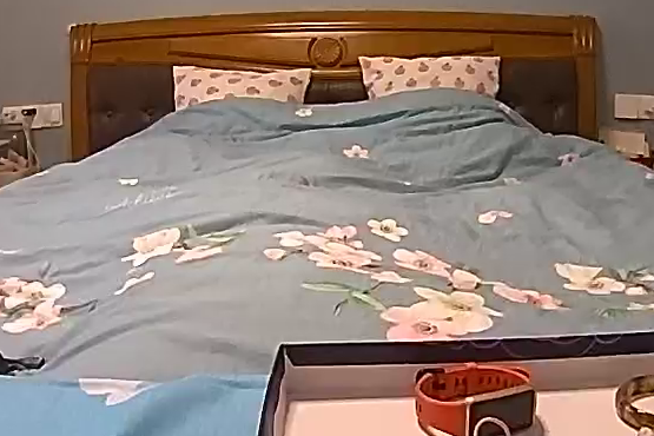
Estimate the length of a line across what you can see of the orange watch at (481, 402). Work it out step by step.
Real span ≈ 6.4 cm
Edges: (415, 409), (536, 397)
Apparent span = √((536 - 415)² + (409 - 397)²) = 122 px
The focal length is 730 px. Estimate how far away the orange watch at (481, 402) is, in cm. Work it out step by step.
Distance = focal length · real span / apparent span = 730 · 6.4 / 122 = 38.3 cm
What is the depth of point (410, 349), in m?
0.423
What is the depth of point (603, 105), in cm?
246.9
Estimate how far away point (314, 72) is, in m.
2.286
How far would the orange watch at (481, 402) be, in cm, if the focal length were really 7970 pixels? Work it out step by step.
Distance = focal length · real span / apparent span = 7970 · 6.4 / 122 = 418.1 cm
